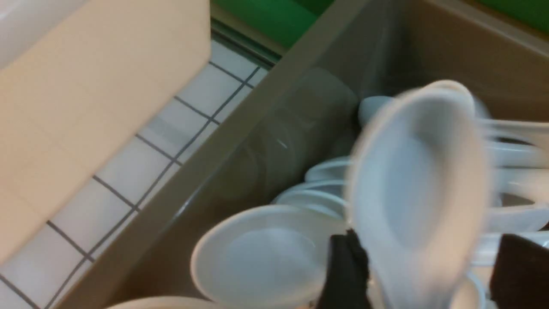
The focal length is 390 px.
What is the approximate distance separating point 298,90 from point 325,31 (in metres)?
0.032

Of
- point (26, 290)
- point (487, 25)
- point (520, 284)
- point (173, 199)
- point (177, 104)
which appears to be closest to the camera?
point (520, 284)

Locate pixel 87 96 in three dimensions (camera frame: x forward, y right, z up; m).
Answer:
(0.216, -0.107, 0.036)

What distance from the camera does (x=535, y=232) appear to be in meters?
0.169

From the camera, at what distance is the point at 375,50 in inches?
9.16

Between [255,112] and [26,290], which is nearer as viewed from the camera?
[255,112]

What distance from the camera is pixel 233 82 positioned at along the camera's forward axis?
30.0 cm

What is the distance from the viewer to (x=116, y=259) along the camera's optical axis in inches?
5.76

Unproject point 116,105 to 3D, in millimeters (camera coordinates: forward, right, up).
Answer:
(238, -101, 34)

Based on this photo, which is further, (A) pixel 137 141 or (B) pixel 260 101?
(A) pixel 137 141

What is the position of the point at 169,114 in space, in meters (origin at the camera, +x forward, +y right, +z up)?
(0.284, -0.082, 0.034)

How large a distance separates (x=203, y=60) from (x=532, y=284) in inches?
10.21

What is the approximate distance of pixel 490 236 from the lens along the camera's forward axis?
0.166 m

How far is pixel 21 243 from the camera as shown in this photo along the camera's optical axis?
0.806ft

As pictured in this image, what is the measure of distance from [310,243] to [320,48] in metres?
0.093

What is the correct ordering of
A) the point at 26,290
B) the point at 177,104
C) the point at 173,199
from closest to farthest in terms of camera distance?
the point at 173,199 < the point at 26,290 < the point at 177,104

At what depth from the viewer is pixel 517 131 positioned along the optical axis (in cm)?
19.6

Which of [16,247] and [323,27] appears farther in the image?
[16,247]

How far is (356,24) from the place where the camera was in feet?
0.647

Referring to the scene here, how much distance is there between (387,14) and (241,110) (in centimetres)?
10.7

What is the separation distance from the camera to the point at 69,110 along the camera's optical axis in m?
0.210

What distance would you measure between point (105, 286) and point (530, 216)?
0.574ft

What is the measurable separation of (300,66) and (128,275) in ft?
0.377
